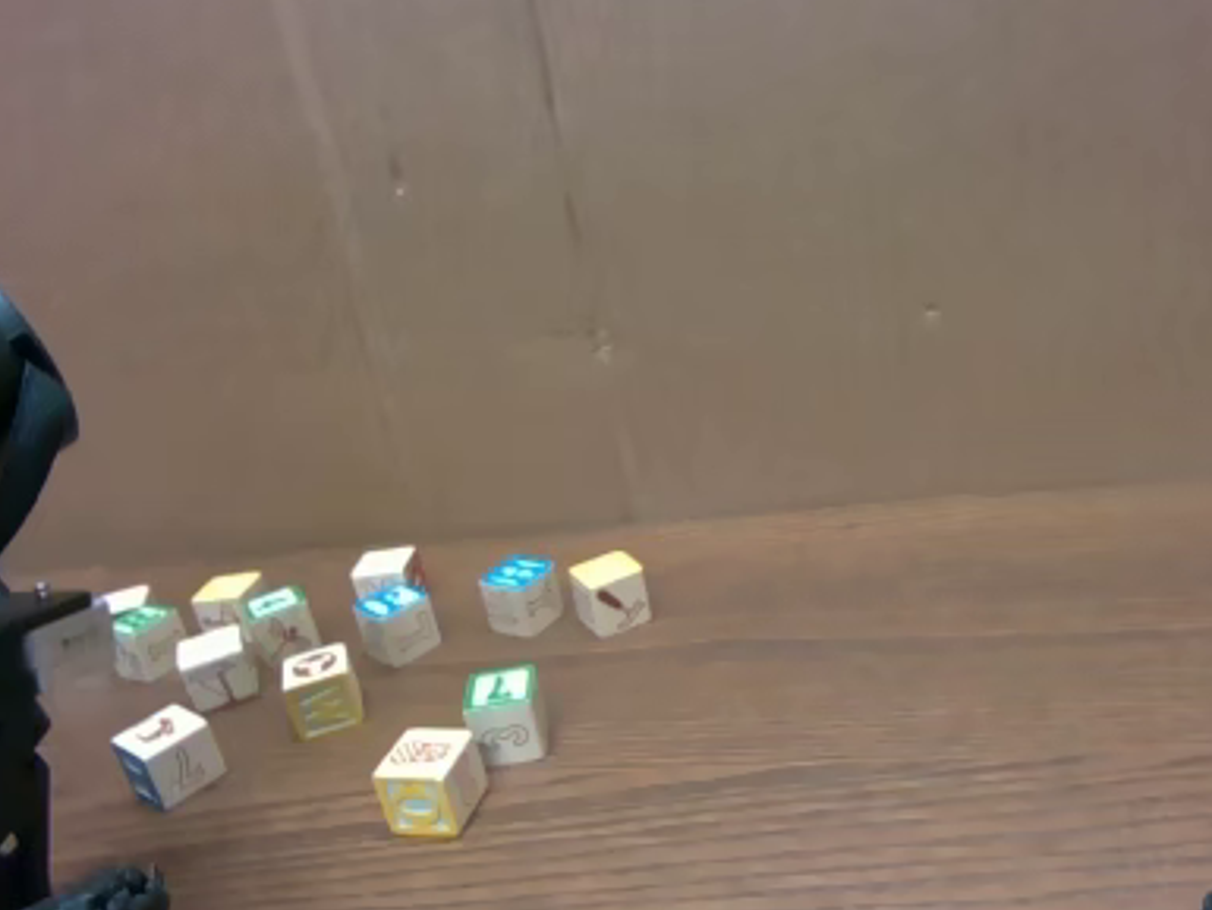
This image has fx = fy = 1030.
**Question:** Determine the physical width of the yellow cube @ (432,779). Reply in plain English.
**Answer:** Edge to edge, the yellow cube @ (432,779) spans 1.7 inches.

